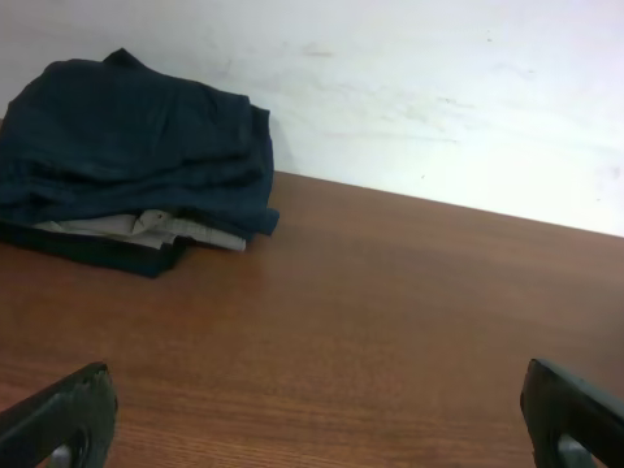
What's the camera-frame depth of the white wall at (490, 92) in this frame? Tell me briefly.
Maybe 560 millimeters.
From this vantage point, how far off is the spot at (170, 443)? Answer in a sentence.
I'd estimate 249 millimeters.
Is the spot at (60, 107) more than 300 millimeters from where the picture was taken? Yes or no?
Yes
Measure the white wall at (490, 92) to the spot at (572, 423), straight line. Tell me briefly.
Around 567 millimeters.
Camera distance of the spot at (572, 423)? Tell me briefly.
Depth: 76 millimeters.
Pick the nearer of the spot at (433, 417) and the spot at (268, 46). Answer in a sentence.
The spot at (433, 417) is closer.
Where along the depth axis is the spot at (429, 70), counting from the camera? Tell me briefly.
553 millimeters, roughly.
